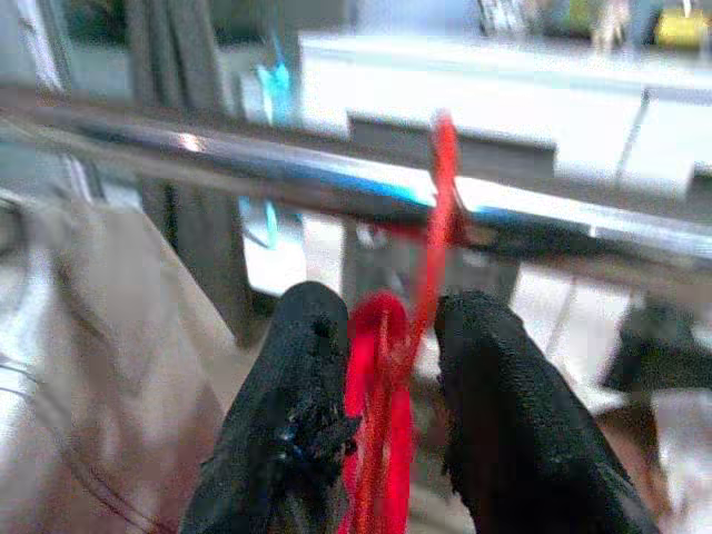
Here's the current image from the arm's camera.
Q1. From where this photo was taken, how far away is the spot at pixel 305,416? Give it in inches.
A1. 2.5

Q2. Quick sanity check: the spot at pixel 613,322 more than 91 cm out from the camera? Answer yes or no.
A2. No

